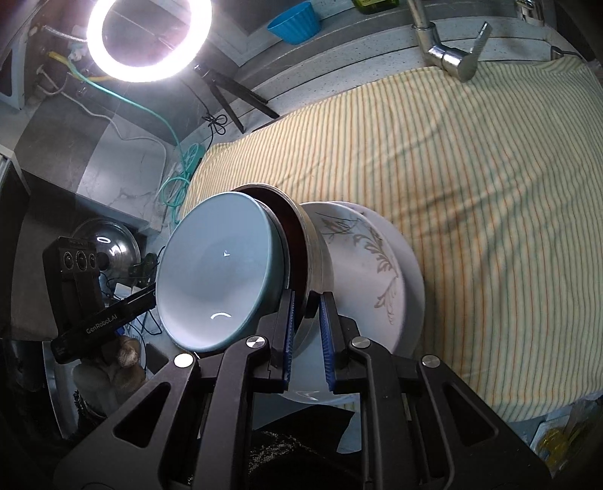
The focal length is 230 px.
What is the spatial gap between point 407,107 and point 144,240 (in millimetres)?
900

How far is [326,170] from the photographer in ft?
0.926

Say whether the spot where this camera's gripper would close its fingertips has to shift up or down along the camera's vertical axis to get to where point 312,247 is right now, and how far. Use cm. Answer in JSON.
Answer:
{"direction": "up", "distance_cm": 3.4}

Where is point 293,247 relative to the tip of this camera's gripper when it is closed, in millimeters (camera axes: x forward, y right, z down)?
(4, -6, -34)

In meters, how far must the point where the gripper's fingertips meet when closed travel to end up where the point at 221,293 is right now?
0.056

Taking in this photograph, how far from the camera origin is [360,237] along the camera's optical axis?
0.198m

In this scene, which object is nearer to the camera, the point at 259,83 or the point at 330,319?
the point at 330,319

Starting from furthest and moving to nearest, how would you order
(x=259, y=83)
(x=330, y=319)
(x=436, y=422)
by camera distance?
(x=259, y=83), (x=330, y=319), (x=436, y=422)

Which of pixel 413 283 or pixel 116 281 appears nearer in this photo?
pixel 413 283

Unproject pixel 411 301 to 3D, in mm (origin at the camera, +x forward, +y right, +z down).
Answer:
(159, 82, 44)

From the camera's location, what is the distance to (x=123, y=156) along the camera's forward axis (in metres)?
0.545

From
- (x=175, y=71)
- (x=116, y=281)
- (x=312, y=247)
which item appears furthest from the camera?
(x=116, y=281)

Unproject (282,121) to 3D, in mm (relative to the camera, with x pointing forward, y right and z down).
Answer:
(378, -35, -217)

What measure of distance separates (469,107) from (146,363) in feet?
3.020

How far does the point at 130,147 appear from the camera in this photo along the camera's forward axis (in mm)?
563

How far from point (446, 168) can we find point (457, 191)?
0.092 feet

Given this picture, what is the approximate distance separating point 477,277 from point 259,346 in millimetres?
185

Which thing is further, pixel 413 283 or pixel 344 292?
pixel 344 292

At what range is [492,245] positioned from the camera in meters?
0.156

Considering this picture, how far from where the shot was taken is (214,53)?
0.432 meters

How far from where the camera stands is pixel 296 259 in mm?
131

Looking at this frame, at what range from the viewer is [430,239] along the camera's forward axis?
0.193 metres

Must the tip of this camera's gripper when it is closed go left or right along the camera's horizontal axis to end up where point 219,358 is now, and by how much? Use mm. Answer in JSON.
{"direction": "left", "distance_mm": 31}

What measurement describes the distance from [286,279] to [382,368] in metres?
0.074

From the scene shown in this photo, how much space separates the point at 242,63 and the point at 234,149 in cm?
30.5

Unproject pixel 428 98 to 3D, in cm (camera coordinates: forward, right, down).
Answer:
(22.3, 15.9, -18.2)

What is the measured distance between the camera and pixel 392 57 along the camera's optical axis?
319 millimetres
